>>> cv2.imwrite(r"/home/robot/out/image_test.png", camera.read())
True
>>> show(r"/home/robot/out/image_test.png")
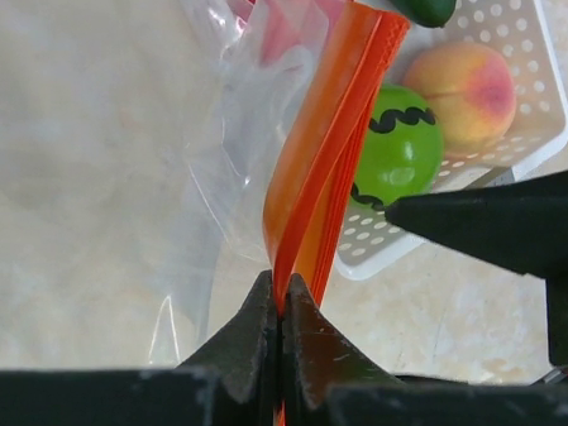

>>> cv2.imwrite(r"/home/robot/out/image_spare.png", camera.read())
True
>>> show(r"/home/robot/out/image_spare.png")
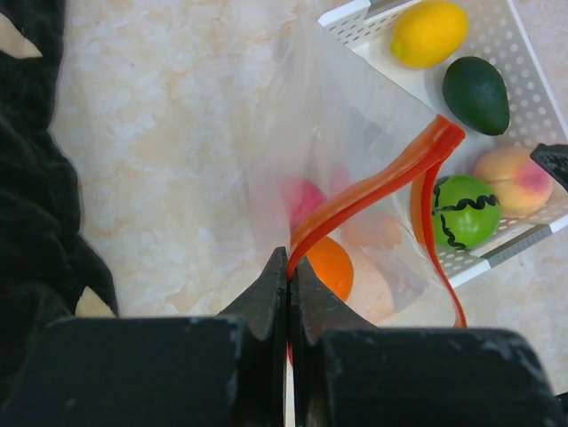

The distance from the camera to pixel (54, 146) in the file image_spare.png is 372 mm.
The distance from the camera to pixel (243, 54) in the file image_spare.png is 404 mm.
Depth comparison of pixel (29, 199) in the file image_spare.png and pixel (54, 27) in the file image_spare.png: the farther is pixel (54, 27) in the file image_spare.png.
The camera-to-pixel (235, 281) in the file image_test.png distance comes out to 347 mm.
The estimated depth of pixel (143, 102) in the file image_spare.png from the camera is 391 mm.
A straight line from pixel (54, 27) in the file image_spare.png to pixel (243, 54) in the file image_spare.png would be 197 mm long.
